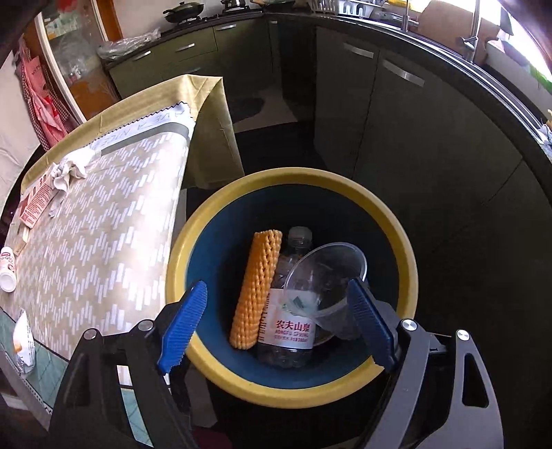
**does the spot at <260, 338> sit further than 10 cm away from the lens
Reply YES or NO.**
YES.

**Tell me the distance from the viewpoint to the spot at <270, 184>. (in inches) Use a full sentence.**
The range from the camera to the spot at <270, 184> is 9.2 in.

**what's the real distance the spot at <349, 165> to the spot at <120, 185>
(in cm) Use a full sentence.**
distance from the spot at <349, 165> to the spot at <120, 185> is roughly 74.5 cm

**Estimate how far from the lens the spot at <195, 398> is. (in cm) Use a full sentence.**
The distance from the camera to the spot at <195, 398> is 58.8 cm.

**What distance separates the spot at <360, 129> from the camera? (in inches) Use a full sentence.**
The spot at <360, 129> lies at roughly 22.8 in from the camera.

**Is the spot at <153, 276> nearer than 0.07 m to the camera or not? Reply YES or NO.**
NO.

